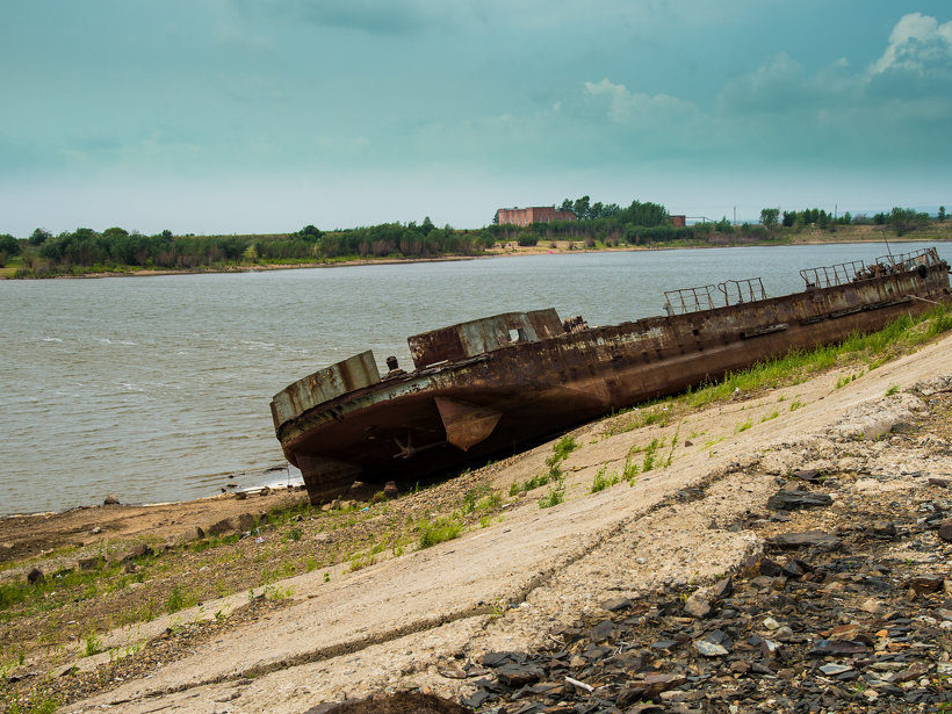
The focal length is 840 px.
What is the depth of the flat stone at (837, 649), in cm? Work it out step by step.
Edge pixels: (809, 650), (867, 649)
Physical size: about 30.2 cm
Size in the image = sqrt((867 - 809)^2 + (650 - 649)^2) = 58 px
Depth = focal length * physical size / size in the image = 840 * 30.2 / 58 = 437.4 cm
